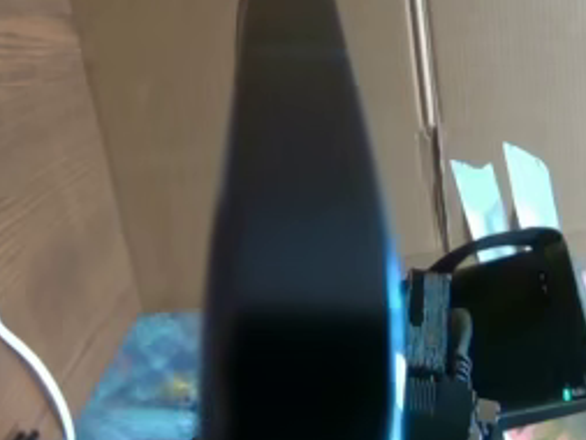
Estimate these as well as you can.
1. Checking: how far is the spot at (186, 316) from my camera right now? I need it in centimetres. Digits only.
110.9
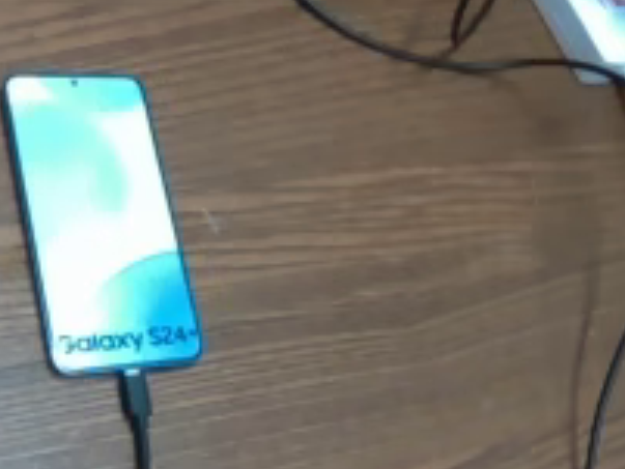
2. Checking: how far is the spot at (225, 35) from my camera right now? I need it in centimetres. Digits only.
58.3
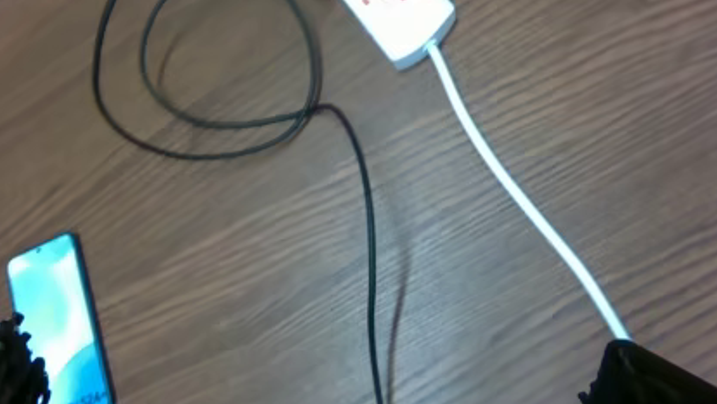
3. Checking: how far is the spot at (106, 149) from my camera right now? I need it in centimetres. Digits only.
50.5
